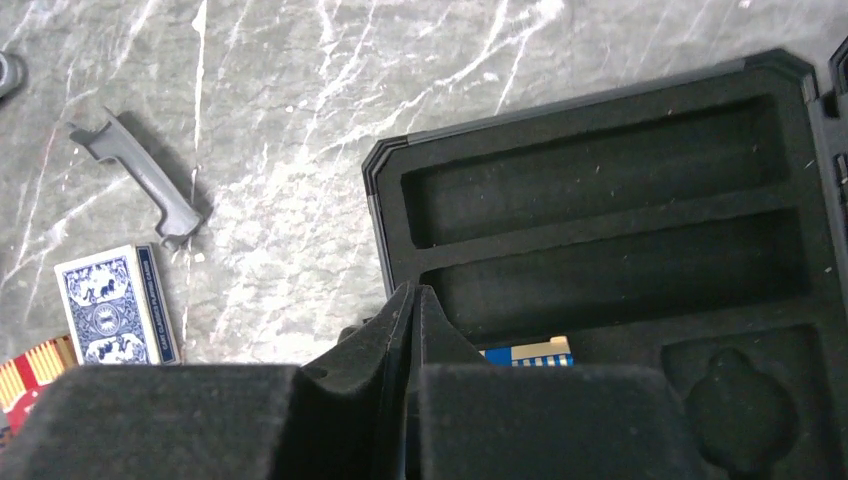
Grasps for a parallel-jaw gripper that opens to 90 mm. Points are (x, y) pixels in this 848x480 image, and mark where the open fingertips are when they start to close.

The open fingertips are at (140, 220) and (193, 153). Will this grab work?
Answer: Yes

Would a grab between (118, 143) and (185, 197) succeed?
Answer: No

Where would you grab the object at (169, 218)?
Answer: [[131, 195], [172, 144]]

